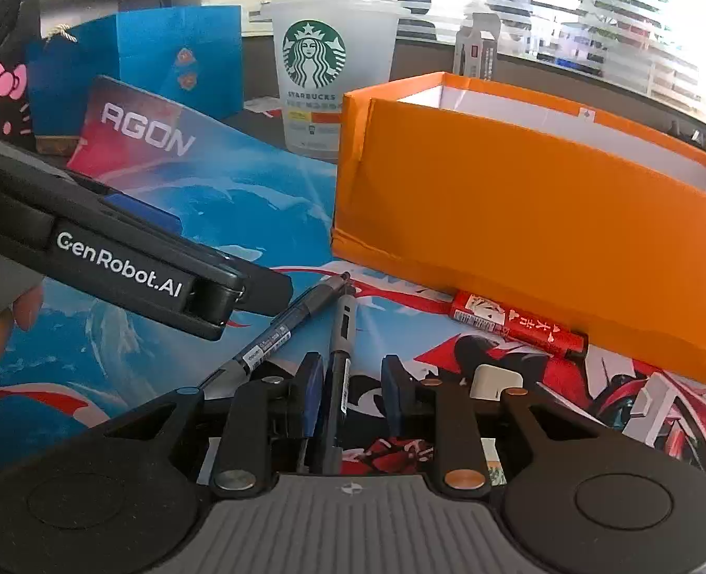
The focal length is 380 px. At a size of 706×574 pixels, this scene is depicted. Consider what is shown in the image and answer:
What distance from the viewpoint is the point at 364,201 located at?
21.3 centimetres

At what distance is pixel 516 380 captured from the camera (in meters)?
0.161

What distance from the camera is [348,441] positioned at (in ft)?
0.477

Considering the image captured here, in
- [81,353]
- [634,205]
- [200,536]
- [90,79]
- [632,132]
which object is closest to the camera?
[200,536]

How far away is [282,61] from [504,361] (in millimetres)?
352

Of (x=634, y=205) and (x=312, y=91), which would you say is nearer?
(x=634, y=205)

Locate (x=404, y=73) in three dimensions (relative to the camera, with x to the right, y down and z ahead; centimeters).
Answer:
(8.0, -33.0, 53.7)

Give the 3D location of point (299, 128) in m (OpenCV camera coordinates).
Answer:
(-0.057, -0.169, 0.390)

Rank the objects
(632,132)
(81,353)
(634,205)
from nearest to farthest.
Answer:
(634,205), (81,353), (632,132)

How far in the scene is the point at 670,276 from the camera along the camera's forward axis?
0.467 ft

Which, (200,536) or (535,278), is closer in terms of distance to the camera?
(200,536)

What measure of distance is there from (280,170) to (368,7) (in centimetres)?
18.2

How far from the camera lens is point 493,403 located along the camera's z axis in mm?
89

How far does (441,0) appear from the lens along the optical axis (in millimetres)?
448

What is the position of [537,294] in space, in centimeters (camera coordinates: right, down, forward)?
(9.6, 0.5, 18.7)

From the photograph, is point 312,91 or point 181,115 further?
point 181,115

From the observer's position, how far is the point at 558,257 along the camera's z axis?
17.1cm

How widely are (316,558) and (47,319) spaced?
228 millimetres

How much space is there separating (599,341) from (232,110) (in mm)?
608

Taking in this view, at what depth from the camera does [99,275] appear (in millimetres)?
78

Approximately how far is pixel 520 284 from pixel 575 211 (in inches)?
1.93

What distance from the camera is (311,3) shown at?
0.293 m

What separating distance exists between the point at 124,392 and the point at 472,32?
1.724 ft
